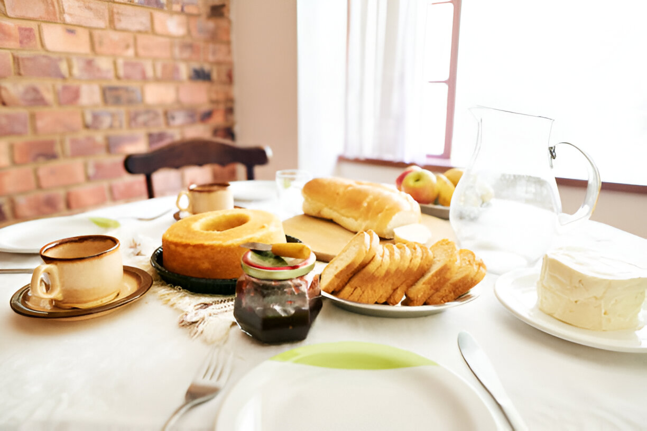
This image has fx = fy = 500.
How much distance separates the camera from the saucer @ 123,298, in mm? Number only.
565
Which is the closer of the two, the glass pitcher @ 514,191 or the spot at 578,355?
spot at 578,355
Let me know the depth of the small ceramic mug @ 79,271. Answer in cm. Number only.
53.8
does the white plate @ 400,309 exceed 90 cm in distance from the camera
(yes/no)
No
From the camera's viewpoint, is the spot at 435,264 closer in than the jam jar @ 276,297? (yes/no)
No
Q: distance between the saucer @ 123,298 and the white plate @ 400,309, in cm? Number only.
31.0
